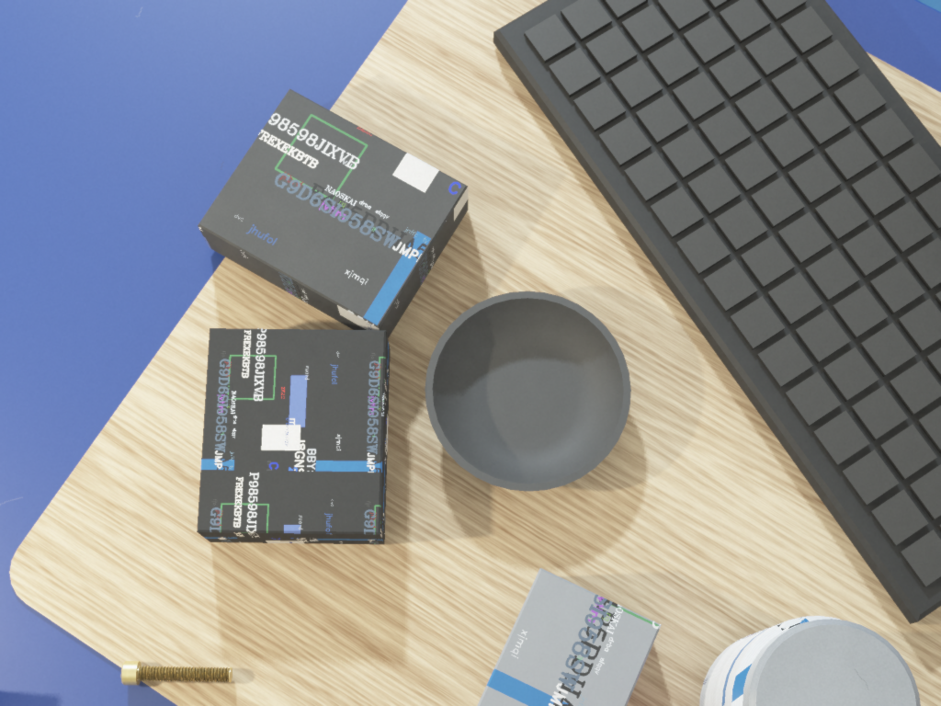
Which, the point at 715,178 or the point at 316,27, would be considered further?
the point at 316,27

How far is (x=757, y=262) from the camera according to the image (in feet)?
1.939

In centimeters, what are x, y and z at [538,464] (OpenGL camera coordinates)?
(2.8, -4.5, -58.0)

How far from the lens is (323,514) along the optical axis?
1.804 ft

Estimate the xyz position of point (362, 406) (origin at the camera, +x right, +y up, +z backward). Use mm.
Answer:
(-42, -21, -561)

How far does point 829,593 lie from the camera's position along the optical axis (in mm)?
573

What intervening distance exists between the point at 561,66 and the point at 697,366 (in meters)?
0.140

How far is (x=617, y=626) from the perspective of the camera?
535 millimetres

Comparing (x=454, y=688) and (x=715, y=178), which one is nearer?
(x=454, y=688)

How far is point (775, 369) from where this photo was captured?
1.900 feet

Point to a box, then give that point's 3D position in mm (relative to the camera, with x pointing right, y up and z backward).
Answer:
(295,437), at (-68, -33, -558)

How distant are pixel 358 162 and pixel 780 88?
0.598 ft

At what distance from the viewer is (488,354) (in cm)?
59.4

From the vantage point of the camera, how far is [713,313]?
58.8cm

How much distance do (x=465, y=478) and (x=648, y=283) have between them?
0.113 metres

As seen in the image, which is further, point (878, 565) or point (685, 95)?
point (685, 95)

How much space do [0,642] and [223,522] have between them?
0.106 meters

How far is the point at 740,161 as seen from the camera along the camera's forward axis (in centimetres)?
60.3
